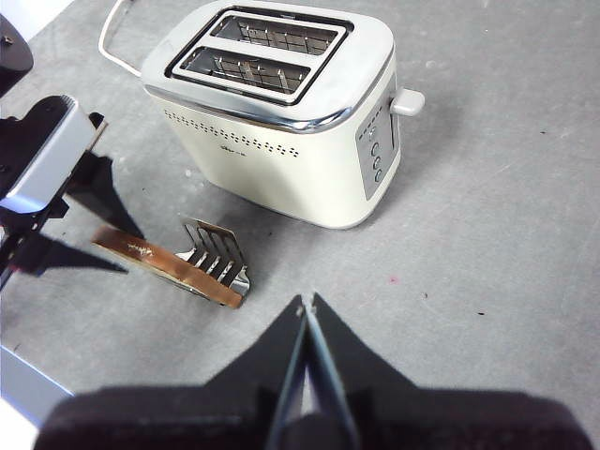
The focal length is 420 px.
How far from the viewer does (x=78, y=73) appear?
0.79 meters

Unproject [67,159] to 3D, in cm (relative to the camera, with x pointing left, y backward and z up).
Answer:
(16.1, -28.4, 4.3)

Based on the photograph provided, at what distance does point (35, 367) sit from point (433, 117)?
0.57 m

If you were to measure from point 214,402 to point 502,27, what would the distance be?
0.70 metres

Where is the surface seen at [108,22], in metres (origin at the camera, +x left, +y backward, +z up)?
(0.401, -0.855, 0.406)

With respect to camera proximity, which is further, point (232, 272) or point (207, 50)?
point (232, 272)

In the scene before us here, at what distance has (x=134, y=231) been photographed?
374mm

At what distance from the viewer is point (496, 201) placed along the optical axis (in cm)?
46.9

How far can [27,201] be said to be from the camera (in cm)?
26.6

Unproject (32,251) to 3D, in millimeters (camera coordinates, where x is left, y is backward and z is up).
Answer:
(192, -297, -20)

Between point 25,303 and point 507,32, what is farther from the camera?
point 507,32

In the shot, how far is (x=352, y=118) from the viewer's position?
353 millimetres

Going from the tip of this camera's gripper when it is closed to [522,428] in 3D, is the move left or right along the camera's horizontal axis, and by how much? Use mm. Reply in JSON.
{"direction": "right", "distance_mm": 26}

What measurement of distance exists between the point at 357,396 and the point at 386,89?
35.3cm

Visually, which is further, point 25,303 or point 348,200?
point 25,303

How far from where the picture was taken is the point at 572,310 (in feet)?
1.29

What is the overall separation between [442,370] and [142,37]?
78.1cm

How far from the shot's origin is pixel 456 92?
1.860 feet

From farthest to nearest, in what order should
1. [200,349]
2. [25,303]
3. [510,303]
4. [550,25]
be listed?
[550,25], [25,303], [200,349], [510,303]

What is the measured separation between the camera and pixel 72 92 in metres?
0.77

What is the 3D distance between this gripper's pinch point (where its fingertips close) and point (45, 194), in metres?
0.23

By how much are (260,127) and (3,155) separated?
18.5cm

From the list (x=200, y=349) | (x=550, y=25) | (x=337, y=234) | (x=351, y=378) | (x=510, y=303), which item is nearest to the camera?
(x=351, y=378)

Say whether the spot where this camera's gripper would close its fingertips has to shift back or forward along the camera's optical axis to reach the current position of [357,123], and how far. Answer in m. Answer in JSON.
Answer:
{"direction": "forward", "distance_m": 0.238}

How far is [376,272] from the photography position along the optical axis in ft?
1.50

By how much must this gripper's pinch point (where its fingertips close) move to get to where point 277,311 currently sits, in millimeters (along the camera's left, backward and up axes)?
(34, -334, -66)

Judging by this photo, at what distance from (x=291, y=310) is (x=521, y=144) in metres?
0.48
